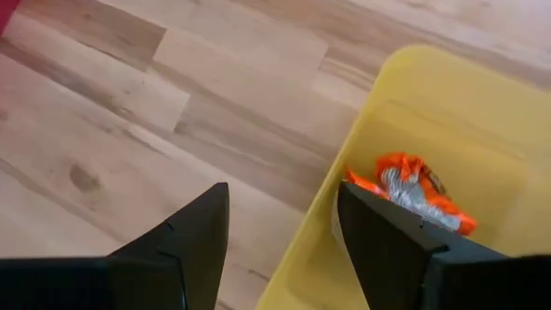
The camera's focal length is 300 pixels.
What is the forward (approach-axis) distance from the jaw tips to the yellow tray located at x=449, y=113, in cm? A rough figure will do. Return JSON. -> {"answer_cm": 11}
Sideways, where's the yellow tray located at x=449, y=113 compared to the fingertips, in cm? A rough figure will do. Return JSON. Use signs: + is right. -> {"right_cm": 13}
